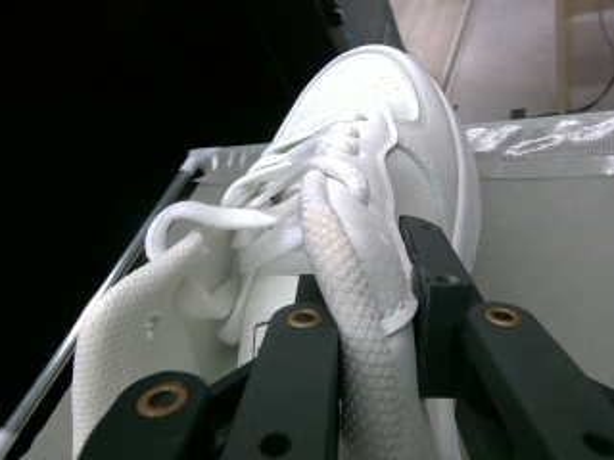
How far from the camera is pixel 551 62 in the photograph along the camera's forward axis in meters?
1.428

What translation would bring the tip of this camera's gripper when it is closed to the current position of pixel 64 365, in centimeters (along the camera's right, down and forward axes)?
(-18.1, 8.5, 18.3)

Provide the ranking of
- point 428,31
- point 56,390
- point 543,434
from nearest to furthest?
point 543,434, point 56,390, point 428,31

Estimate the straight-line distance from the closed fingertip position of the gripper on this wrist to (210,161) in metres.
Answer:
0.277

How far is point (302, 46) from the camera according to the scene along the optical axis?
3.716 feet

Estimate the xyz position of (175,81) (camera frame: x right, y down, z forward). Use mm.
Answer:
(-270, -308, 888)

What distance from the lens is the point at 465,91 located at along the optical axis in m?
1.556

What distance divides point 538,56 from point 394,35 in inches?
22.45

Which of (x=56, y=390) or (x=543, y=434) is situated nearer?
(x=543, y=434)

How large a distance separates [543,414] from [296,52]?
1.189 m

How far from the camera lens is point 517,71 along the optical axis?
1.483 meters

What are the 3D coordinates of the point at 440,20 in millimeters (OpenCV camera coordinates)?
(626, -987, 1898)

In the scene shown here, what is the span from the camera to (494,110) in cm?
142.5

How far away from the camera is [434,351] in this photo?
2.90 inches

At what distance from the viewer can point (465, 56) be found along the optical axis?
168.6 cm

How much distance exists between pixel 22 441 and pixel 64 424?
37 millimetres

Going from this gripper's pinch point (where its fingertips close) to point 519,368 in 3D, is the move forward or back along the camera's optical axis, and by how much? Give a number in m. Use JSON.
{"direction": "back", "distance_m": 0.056}

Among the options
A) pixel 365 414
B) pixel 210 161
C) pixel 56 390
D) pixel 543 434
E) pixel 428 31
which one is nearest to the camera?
pixel 543 434

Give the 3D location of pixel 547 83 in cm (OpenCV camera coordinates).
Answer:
(83.6, -51.1, 137.2)

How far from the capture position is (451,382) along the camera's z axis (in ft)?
0.243

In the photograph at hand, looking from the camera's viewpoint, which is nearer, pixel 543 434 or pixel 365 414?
pixel 543 434

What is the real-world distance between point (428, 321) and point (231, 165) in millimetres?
293

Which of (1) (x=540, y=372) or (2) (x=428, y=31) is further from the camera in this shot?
(2) (x=428, y=31)

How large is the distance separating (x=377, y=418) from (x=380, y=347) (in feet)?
0.039

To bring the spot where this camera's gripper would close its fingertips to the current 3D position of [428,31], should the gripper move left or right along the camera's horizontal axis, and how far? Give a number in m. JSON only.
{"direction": "right", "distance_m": 0.546}

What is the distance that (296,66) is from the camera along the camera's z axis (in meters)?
1.139

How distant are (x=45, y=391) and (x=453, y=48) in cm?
186.6
